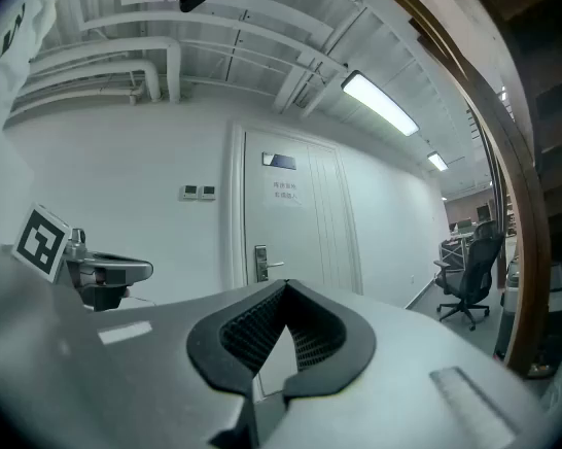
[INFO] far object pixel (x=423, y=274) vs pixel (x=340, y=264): Pixel (x=423, y=274).
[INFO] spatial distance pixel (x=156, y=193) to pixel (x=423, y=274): 327.7 centimetres.
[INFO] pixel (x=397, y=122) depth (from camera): 111.7 centimetres.
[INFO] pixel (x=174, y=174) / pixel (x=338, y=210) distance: 124.1 centimetres.
